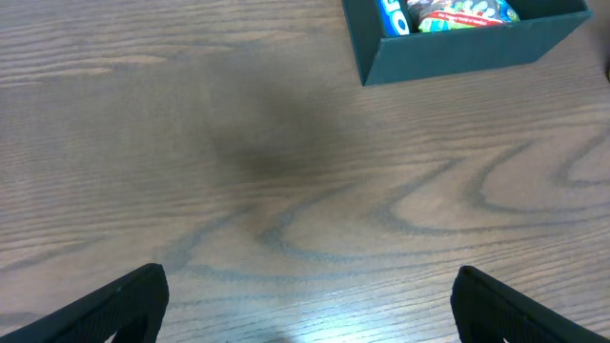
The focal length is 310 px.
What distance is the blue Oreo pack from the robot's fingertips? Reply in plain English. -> Distance from the claw tips to the blue Oreo pack is estimated at 294 millimetres.
